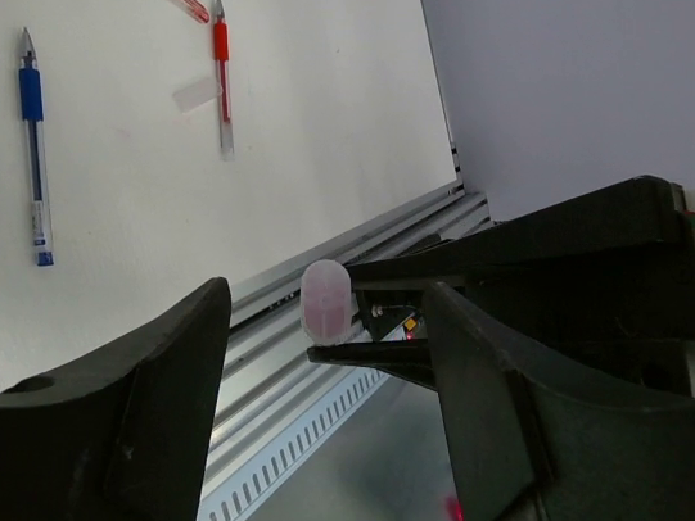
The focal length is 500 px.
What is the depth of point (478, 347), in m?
0.096
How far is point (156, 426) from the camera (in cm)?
8.4
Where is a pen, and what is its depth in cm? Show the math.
Location: (28, 73)
Endpoints: (25, 28), (45, 266)
Apparent span = sqrt((45 - 25)**2 + (266 - 28)**2) = 239 px
Physical span ~ 13.8 cm
Distance = focal length * physical span / apparent span = 500 * 13.8 / 239 = 28.9 cm
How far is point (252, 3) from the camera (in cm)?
44.0
